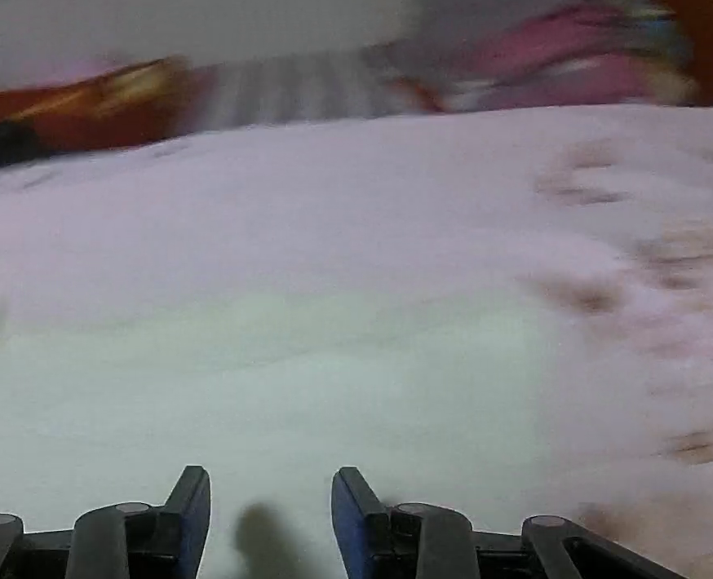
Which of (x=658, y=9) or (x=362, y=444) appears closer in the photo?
(x=362, y=444)

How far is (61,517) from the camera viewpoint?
0.18m

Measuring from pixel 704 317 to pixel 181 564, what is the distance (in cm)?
26.7

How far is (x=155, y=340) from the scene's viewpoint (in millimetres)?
262

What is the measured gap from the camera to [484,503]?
0.618 feet

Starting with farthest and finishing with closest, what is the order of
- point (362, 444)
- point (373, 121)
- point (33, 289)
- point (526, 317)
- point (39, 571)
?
point (373, 121), point (33, 289), point (526, 317), point (362, 444), point (39, 571)

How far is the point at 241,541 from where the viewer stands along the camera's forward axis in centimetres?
17.9

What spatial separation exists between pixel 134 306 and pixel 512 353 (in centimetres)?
18.0

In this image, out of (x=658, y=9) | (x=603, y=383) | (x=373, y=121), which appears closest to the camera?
(x=603, y=383)

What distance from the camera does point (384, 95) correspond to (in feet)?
4.38

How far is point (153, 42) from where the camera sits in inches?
65.89

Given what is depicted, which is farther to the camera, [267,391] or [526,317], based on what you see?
[526,317]

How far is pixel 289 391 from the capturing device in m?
0.23

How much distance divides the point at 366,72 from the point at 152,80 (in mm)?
560

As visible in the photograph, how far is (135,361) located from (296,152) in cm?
21.7

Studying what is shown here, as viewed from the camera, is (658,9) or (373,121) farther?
(658,9)

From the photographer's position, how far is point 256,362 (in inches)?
9.74

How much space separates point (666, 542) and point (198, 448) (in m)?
0.17

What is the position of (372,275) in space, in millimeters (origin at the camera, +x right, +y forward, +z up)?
(8, 297, 7)

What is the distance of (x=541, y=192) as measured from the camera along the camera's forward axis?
1.182 ft

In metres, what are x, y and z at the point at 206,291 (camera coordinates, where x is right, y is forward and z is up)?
(-0.073, 0.291, -0.001)

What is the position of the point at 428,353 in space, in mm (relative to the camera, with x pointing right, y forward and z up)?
(30, 248, -26)

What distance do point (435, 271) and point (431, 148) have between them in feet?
0.47
